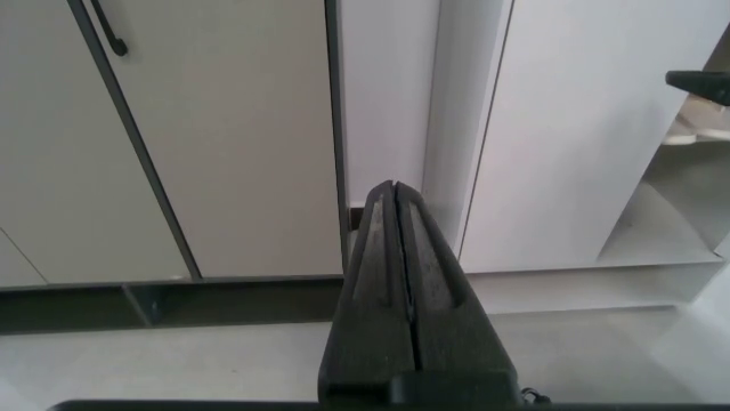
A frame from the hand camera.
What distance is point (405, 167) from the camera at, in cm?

73.3

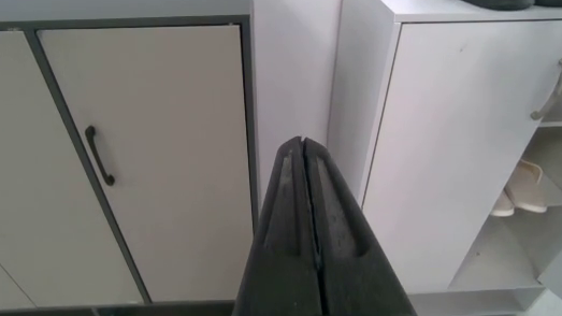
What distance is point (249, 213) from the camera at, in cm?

53.8

